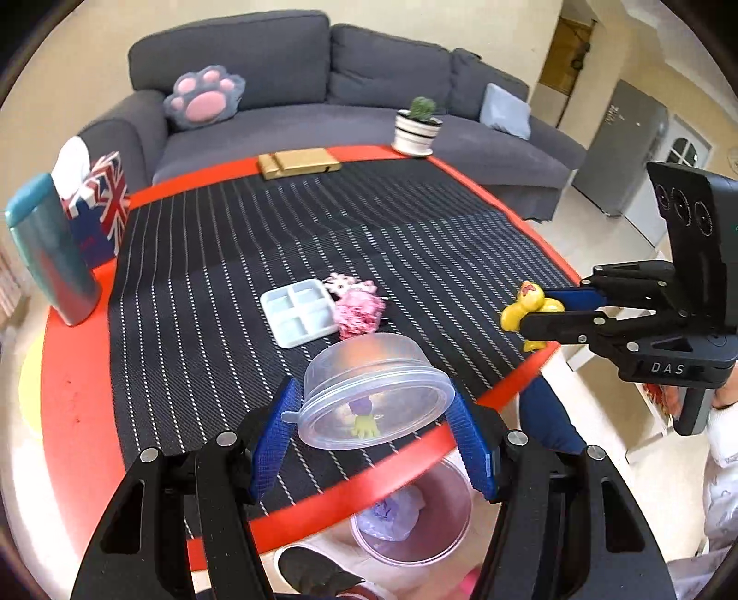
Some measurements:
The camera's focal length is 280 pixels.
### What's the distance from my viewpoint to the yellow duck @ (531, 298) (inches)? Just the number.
5.6

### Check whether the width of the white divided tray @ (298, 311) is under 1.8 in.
No.

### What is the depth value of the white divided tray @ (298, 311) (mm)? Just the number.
232

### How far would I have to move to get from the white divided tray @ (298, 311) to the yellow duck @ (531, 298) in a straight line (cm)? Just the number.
17.6

